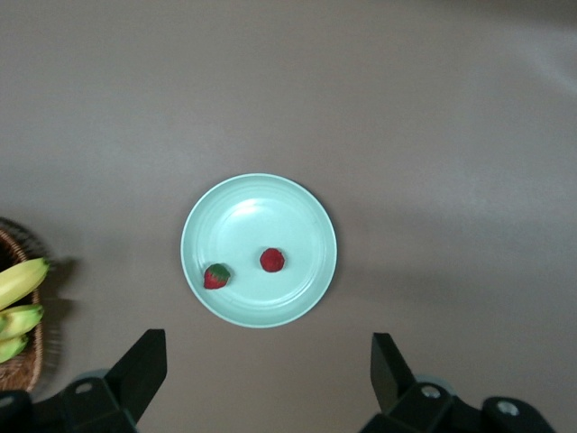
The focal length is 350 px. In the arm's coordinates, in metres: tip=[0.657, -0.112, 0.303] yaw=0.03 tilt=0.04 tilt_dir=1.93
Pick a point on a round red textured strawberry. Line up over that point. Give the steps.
Round red textured strawberry: at (271, 259)
Spot straight below the gripper: (286, 256)
Gap right in the picture ≈ -0.019 m
Gap up in the picture ≈ -0.001 m
Picture right, in the arm's axes = (cos(yaw), sin(yaw)) = (cos(0.03), sin(0.03)) = (1.000, 0.030)
Picture up, in the arm's axes = (-sin(yaw), cos(yaw)) = (-0.030, 1.000)
Move = gap right × picture right + gap up × picture up = -0.019 × (1.000, 0.030) + (-0.001) × (-0.030, 1.000) = (-0.019, -0.002) m
Target = tip + move = (0.657, -0.112) + (-0.019, -0.002) = (0.638, -0.114) m
Distance to move = √((-0.019)² + (-0.002)²) = 0.019 m
Already lined up (within 0.02 m)? 0.019 < 0.02, so yes
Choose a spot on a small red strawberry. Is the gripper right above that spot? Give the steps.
Small red strawberry: at (217, 275)
Spot straight below the gripper: (286, 256)
Gap right in the picture ≈ -0.089 m
Gap up in the picture ≈ -0.020 m
Picture right, in the arm's axes = (cos(yaw), sin(yaw)) = (cos(0.03), sin(0.03)) = (1.000, 0.030)
Picture up, in the arm's axes = (-sin(yaw), cos(yaw)) = (-0.030, 1.000)
Move = gap right × picture right + gap up × picture up = -0.089 × (1.000, 0.030) + (-0.020) × (-0.030, 1.000) = (-0.088, -0.023) m
Target = tip + move = (0.657, -0.112) + (-0.088, -0.023) = (0.569, -0.135) m
Distance to move = √((-0.088)² + (-0.023)²) = 0.091 m
Lined up (within 0.02 m)? 0.091 ≥ 0.02, so no
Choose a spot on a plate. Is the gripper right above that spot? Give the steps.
Plate: at (253, 212)
Spot straight below the gripper: (286, 256)
Gap right in the picture ≈ -0.042 m
Gap up in the picture ≈ 0.058 m
Picture right, in the arm's axes = (cos(yaw), sin(yaw)) = (cos(0.03), sin(0.03)) = (1.000, 0.030)
Picture up, in the arm's axes = (-sin(yaw), cos(yaw)) = (-0.030, 1.000)
Move = gap right × picture right + gap up × picture up = -0.042 × (1.000, 0.030) + 0.058 × (-0.030, 1.000) = (-0.044, 0.057) m
Target = tip + move = (0.657, -0.112) + (-0.044, 0.057) = (0.613, -0.055) m
Distance to move = √((-0.044)² + 0.057²) = 0.072 m
Lined up (within 0.02 m)? 0.072 ≥ 0.02, so no
